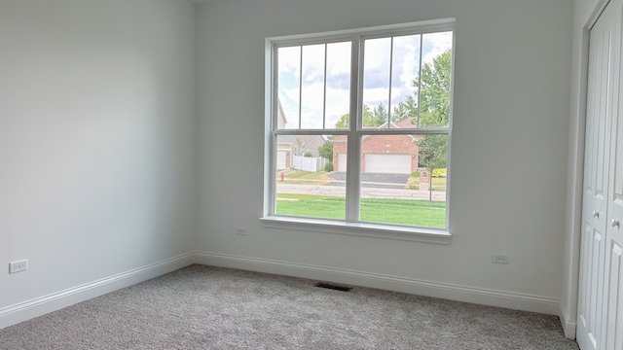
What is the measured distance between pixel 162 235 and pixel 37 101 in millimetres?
1767

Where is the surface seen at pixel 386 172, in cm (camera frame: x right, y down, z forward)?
(73, -2, 387)

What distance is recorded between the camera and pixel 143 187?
12.9 feet

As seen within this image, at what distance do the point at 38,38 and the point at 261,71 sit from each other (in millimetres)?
1966

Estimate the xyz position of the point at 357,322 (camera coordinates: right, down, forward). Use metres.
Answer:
(0.35, 1.11, 3.00)

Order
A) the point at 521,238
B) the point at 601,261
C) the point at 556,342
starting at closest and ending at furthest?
the point at 601,261, the point at 556,342, the point at 521,238

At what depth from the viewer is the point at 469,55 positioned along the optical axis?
134 inches

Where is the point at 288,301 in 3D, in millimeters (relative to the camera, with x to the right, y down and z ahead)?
(-196, 1087, 3395)

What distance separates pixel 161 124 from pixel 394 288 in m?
2.83

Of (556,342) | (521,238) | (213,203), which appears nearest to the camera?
(556,342)

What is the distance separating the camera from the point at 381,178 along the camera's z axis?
3885 millimetres

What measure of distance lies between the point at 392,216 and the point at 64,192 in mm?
2857

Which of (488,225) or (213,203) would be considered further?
(213,203)

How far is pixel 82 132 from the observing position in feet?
10.7

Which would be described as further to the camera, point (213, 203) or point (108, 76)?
point (213, 203)

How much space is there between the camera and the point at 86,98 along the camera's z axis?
330 centimetres

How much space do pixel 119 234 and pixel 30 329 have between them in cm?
106

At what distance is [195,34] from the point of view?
4484mm

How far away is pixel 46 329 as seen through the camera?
9.13 feet

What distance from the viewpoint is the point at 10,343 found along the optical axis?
2.55 m

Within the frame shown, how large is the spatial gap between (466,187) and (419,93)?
38.0 inches

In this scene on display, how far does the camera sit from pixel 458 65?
344cm

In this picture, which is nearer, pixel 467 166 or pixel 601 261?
pixel 601 261
